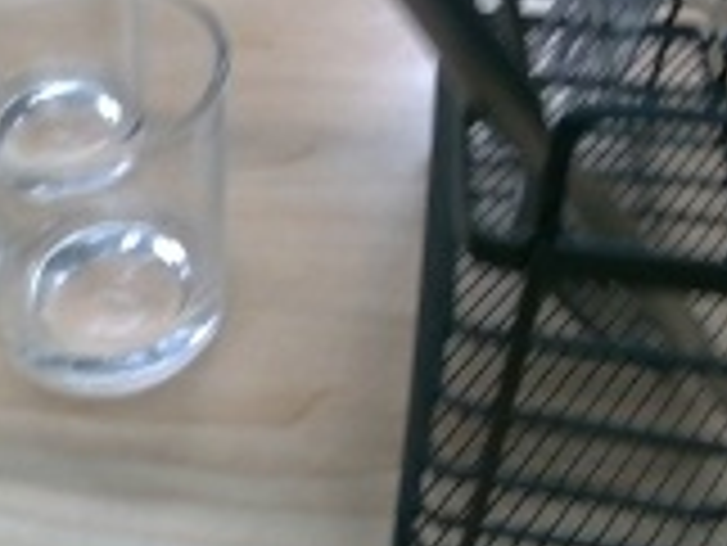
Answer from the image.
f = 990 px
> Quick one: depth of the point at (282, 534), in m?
0.230
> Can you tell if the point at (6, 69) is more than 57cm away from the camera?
No.
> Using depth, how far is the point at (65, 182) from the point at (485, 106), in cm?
9.9
